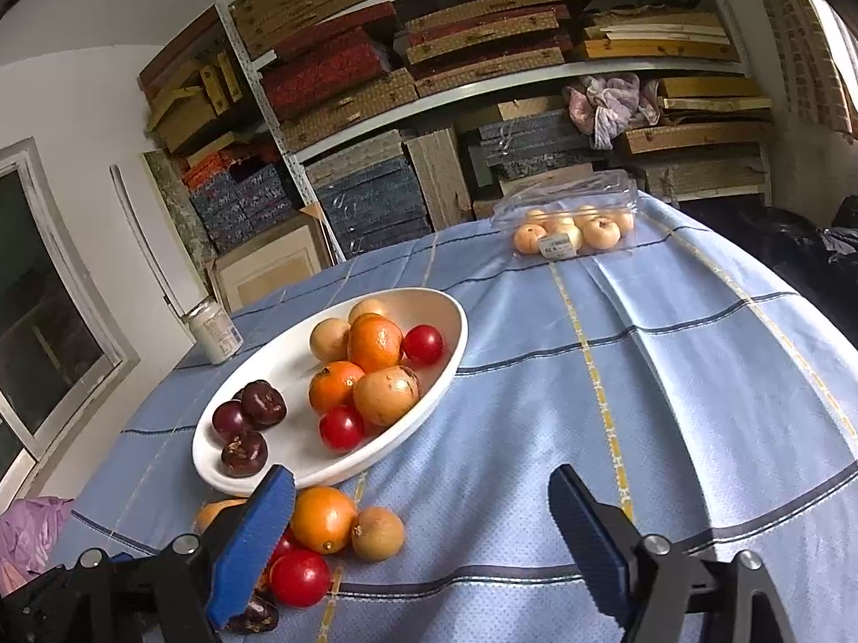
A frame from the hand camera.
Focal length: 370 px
Looking at the red cherry tomato at pixel (424, 342), how wide is it? [cm] Leave out the unit.
=> 3.0
Depth of the white plate from the viewer? [cm] Leave out the unit.
=> 38.2
